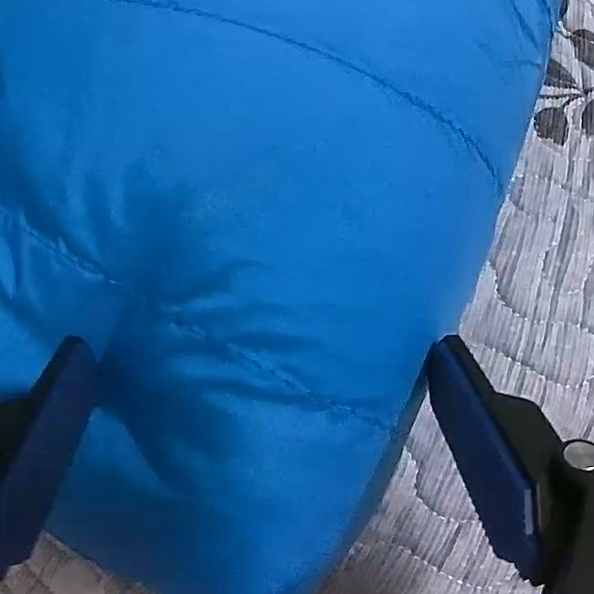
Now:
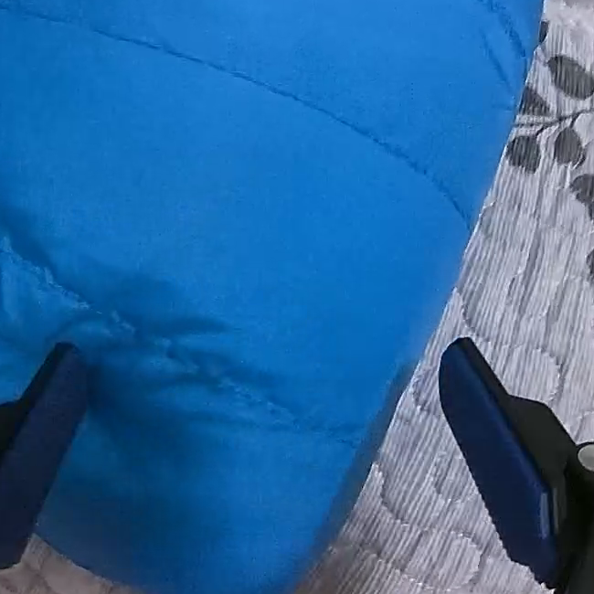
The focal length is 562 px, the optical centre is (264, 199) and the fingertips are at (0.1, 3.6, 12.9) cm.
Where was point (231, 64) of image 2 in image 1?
[252, 20]
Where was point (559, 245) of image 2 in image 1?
[593, 216]
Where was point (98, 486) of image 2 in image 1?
[111, 476]
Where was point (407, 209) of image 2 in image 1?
[434, 168]
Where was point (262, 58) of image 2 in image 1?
[284, 13]
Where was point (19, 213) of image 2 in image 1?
[34, 183]
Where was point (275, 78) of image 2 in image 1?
[297, 32]
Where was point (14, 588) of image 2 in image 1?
out of view
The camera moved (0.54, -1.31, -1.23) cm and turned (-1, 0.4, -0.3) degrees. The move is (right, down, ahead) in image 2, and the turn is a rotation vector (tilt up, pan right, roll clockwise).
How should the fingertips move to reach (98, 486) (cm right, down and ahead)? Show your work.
In image 1: (111, 476)
Lens distortion: too large to triangulate
Estimated depth ~ 11.5 cm
Right of the camera ~ -3.9 cm
Down from the camera ~ 6.7 cm
Offset = (right, down, depth) - fingertips = (-3.9, 6.7, 11.5) - (0.1, 3.6, 12.9) = (-4.0, 3.1, -1.4) cm
If I closed now, would that point be between the fingertips? no
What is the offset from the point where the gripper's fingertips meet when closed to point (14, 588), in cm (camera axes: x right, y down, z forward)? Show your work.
In image 1: out of view, so can't triangulate
Estimated depth ~ 15.9 cm
Right of the camera ~ -9.5 cm
Down from the camera ~ 14.7 cm
Offset = (right, down, depth) - fingertips = (-9.5, 14.7, 15.9) - (0.1, 3.6, 12.9) = (-9.6, 11.1, 3.0) cm
If I closed now, would that point be between the fingertips? no
